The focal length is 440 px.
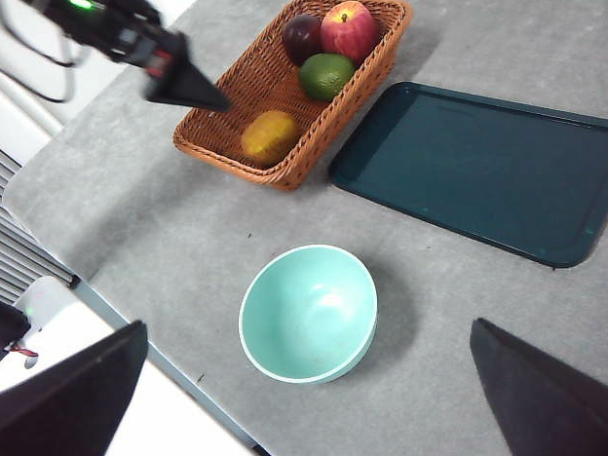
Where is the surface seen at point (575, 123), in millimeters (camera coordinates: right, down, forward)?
(261, -101, 422)

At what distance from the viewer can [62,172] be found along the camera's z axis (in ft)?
2.274

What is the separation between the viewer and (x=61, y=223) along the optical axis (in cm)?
62.3

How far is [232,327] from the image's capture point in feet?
1.444

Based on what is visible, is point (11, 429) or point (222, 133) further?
point (222, 133)

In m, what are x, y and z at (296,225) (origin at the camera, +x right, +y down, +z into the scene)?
(-0.008, -0.003, 0.481)

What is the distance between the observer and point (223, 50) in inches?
28.50

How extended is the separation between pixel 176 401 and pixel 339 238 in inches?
8.80

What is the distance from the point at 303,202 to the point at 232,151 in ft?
0.457

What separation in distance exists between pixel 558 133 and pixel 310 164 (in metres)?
0.251

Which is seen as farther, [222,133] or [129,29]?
[222,133]

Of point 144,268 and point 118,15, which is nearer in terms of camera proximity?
point 118,15

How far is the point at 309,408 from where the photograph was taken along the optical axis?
373 millimetres

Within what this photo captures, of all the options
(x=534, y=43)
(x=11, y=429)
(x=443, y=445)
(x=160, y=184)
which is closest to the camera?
(x=11, y=429)

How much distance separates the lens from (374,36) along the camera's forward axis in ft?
1.721

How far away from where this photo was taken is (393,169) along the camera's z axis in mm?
469

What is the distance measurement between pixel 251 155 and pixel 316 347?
235 millimetres

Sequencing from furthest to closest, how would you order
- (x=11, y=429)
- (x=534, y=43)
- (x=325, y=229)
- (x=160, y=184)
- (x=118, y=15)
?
1. (x=160, y=184)
2. (x=534, y=43)
3. (x=325, y=229)
4. (x=118, y=15)
5. (x=11, y=429)

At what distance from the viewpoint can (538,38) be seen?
19.78 inches

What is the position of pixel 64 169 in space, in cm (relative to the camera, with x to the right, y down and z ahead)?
(-37.4, -9.2, 69.6)

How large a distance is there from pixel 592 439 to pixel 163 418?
0.412 meters

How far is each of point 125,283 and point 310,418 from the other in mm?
280

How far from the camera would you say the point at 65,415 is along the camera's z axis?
0.089m
